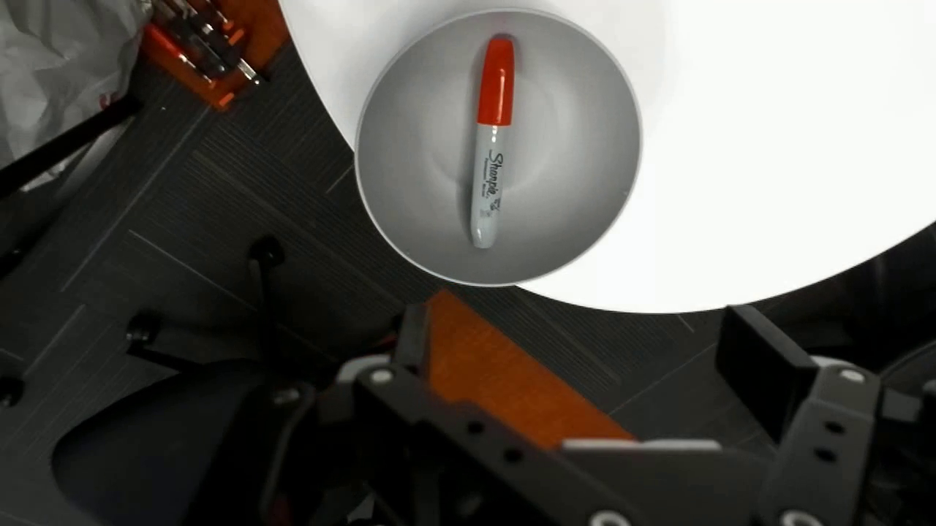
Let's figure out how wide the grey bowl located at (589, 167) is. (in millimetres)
I'd put it at 168 mm.
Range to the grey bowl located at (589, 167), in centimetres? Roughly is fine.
Somewhere near 36 cm.
